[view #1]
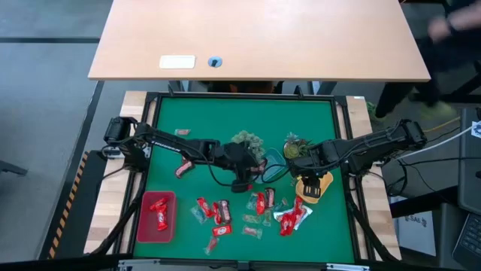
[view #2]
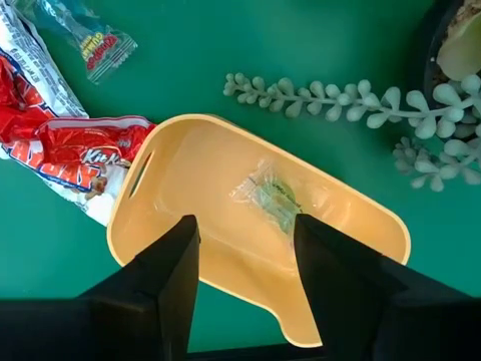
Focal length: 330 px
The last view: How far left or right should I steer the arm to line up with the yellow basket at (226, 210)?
Left 0.3 cm.
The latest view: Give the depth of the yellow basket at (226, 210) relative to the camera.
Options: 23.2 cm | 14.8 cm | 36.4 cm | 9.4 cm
23.2 cm
